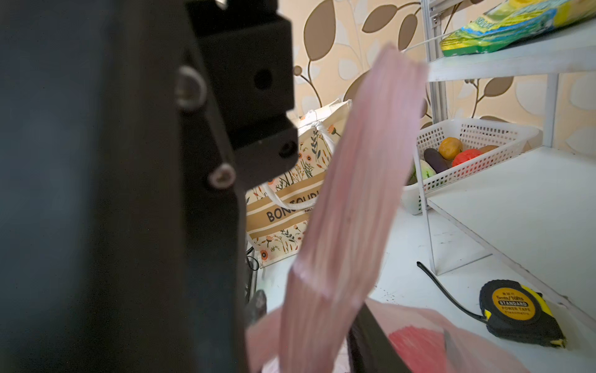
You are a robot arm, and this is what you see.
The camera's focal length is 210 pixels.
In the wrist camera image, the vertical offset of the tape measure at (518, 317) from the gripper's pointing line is eighteen centimetres down.
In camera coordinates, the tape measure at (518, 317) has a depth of twenty-seven centimetres.
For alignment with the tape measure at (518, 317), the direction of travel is right.
